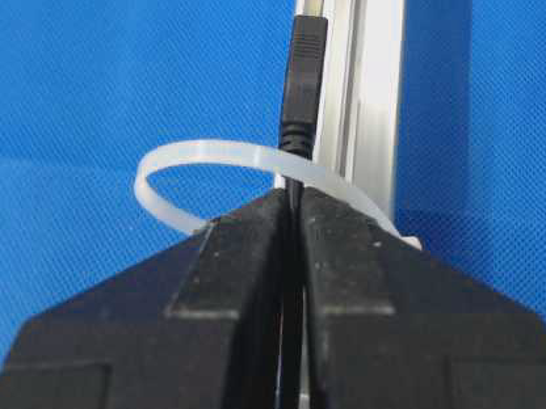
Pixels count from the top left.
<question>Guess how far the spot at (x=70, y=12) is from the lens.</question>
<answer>257 mm</answer>
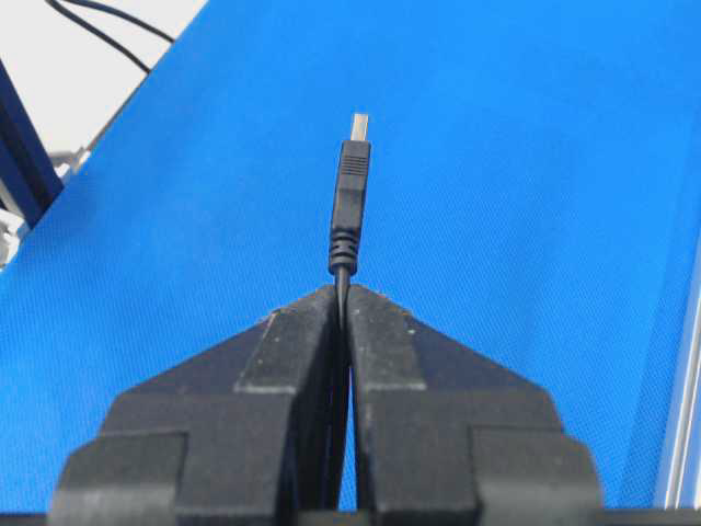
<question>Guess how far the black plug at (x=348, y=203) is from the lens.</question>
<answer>161 mm</answer>
